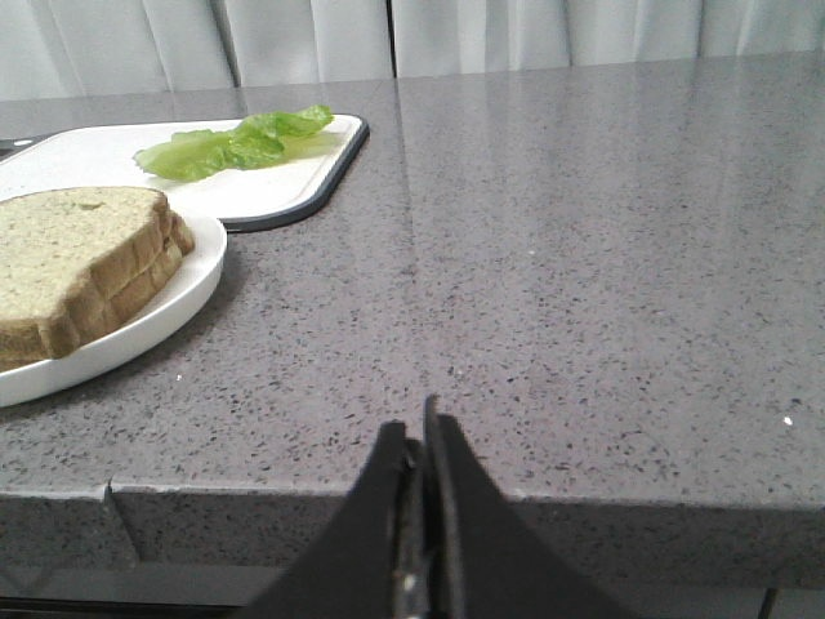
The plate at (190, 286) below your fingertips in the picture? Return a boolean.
false

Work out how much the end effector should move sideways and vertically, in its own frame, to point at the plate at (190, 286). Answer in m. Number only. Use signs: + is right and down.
[-0.102, 0.026]

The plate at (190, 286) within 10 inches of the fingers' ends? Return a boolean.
true

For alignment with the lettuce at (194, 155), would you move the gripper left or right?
left

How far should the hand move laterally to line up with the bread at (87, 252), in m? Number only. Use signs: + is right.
-0.145

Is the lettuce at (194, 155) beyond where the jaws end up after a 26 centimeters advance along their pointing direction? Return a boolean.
true

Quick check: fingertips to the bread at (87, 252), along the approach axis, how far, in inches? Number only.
6.7

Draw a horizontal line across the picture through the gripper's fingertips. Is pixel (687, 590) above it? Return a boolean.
false

